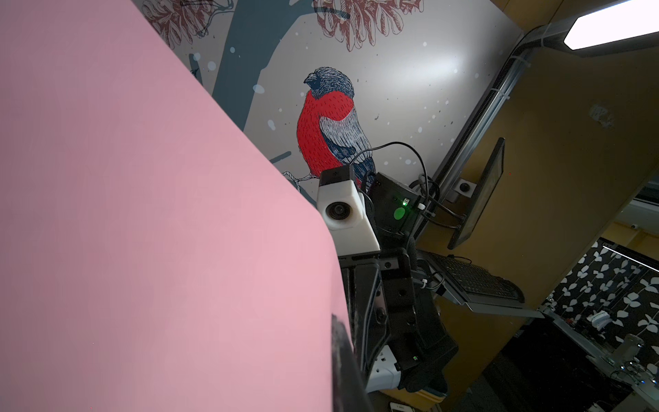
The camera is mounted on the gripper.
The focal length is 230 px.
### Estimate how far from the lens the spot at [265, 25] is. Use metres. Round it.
0.49 m

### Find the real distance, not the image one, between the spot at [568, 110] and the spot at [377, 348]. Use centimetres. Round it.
91 cm

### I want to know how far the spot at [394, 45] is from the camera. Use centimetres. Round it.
53 cm

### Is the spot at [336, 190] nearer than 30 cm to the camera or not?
Yes

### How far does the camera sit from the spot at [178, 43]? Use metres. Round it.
0.48 m

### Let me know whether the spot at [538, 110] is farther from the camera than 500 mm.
Yes

